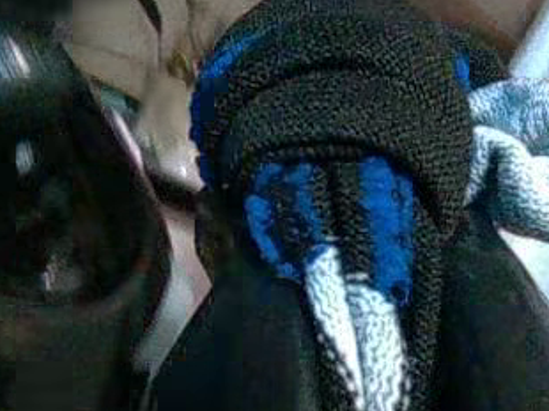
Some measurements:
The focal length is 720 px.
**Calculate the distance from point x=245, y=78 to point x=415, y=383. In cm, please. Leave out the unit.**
3.6

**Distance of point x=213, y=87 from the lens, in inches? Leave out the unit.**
3.2

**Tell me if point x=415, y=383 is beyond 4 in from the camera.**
nope

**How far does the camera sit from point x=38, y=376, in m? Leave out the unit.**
0.339

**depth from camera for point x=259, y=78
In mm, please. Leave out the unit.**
77

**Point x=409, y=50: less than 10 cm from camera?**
yep

